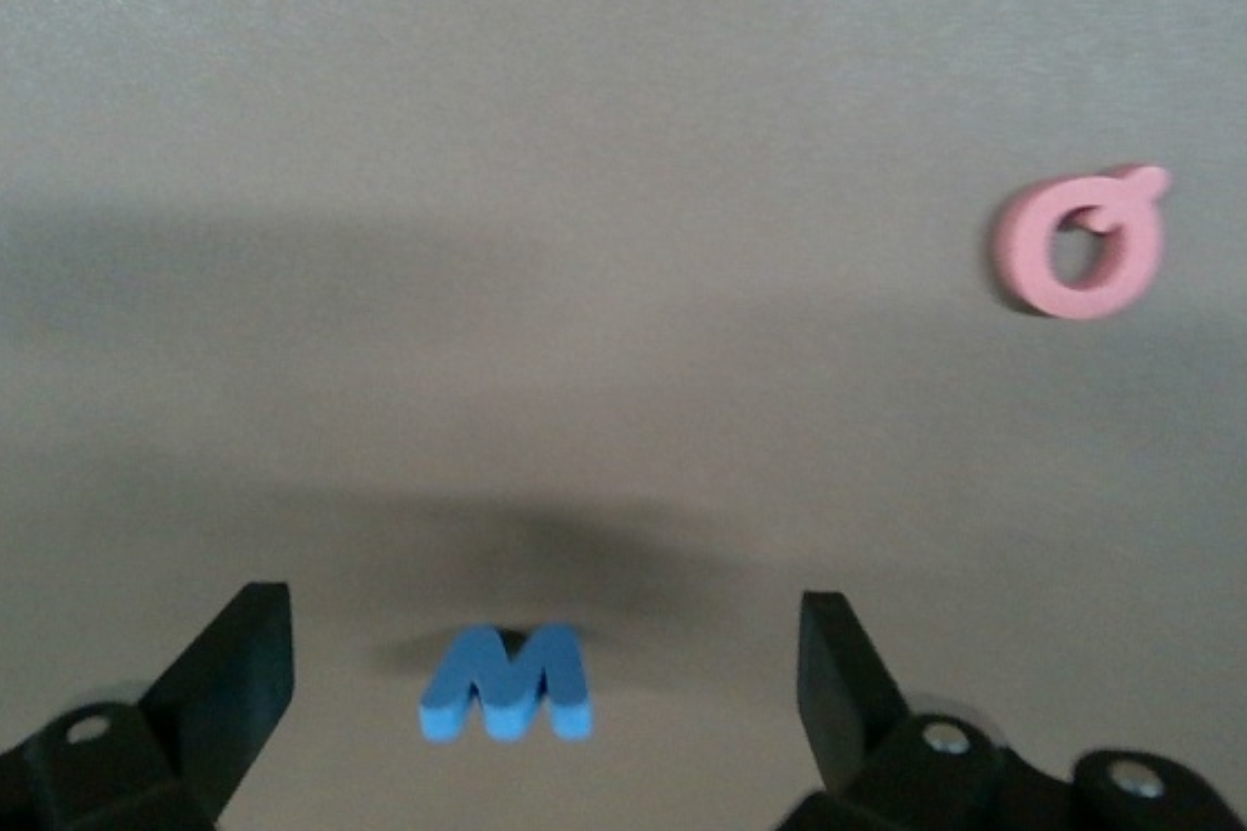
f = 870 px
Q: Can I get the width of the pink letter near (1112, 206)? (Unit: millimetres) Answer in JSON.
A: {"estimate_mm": 35}
